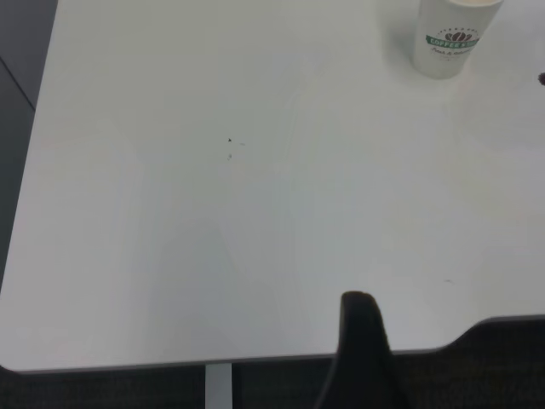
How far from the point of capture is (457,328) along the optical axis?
47.0 cm

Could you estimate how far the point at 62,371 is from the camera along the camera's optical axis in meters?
0.469

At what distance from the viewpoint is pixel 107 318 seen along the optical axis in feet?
1.582

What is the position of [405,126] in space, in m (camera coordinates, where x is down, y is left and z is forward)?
(-0.091, -0.138, 0.566)

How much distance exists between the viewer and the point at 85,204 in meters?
0.534

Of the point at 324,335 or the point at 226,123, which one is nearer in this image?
the point at 324,335

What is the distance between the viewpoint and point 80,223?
0.525 meters

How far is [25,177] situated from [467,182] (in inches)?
18.03

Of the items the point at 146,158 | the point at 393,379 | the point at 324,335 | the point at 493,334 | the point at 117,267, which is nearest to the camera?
the point at 393,379

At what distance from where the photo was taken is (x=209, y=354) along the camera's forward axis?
1.527 ft

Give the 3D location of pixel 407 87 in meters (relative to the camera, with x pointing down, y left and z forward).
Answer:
(-0.139, -0.145, 0.590)

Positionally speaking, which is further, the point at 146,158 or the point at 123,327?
the point at 146,158

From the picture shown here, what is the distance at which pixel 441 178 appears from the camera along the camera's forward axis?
1.762ft

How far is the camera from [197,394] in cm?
121.2

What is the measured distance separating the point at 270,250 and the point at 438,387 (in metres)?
0.884

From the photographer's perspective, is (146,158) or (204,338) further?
(146,158)

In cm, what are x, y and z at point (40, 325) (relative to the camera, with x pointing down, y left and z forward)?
(10.5, 21.7, 48.1)

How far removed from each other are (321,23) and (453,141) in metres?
0.218

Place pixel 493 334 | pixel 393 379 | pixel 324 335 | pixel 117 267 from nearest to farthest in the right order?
pixel 393 379 < pixel 324 335 < pixel 117 267 < pixel 493 334

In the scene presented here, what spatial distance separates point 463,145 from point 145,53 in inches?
14.88

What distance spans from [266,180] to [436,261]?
0.612 feet

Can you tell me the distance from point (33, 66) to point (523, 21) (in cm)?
72.8

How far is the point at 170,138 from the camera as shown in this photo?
0.567 meters
